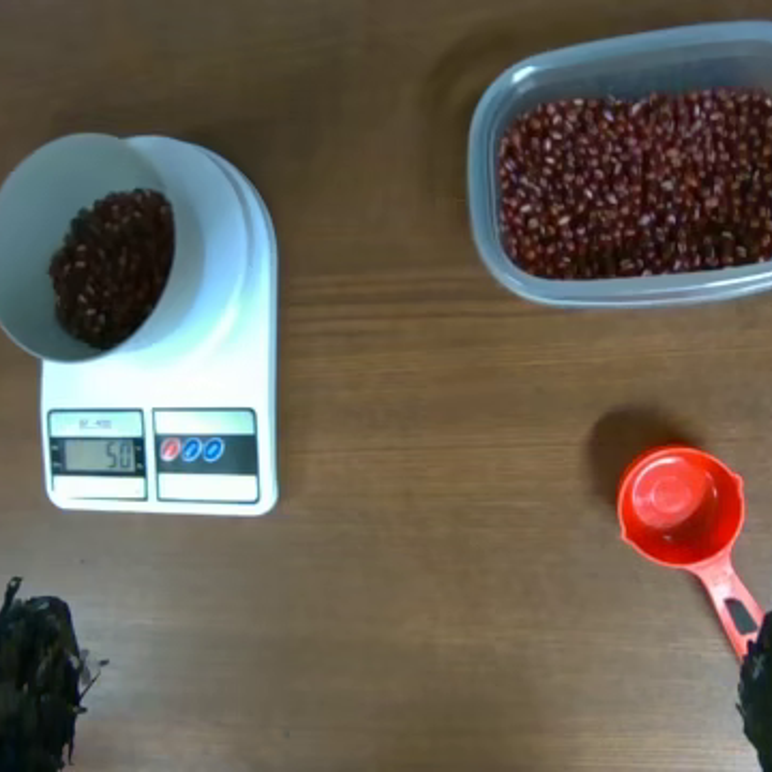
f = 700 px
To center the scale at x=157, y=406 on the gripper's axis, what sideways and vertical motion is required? left: 6.2 inches and down: 4.4 inches
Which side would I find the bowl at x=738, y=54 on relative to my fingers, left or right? right
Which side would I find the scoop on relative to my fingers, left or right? right
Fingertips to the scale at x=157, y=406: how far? roughly 13.9 inches
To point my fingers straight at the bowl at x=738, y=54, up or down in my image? up
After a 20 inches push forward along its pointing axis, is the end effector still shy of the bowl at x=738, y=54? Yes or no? no
